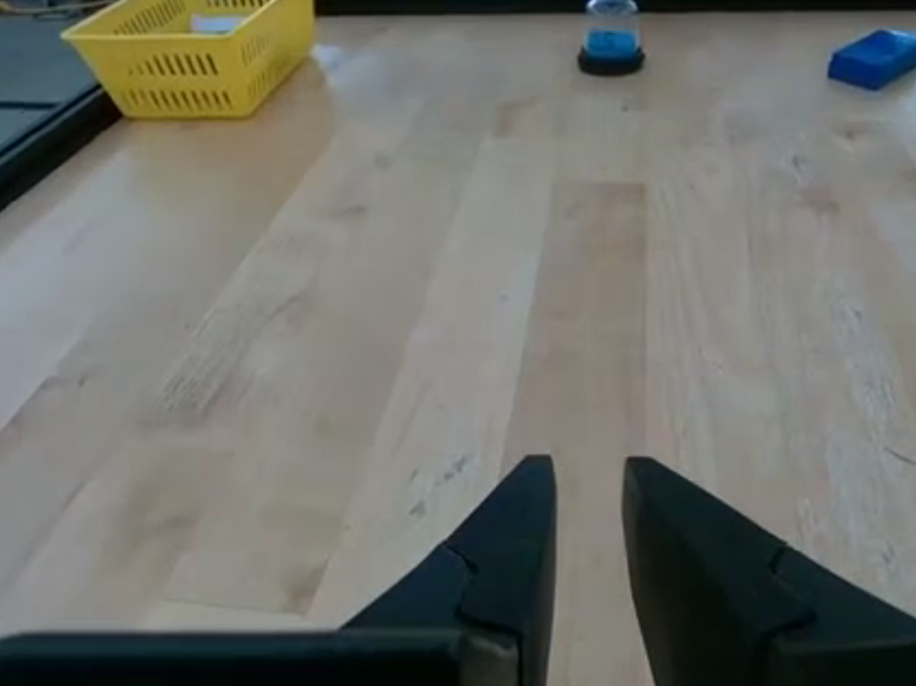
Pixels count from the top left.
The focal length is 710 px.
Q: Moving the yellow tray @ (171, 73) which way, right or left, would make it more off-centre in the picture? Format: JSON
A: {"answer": "left"}
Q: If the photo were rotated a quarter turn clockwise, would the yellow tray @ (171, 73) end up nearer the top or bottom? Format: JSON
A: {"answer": "top"}
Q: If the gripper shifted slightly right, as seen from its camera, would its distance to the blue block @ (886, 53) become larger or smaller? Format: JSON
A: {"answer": "smaller"}
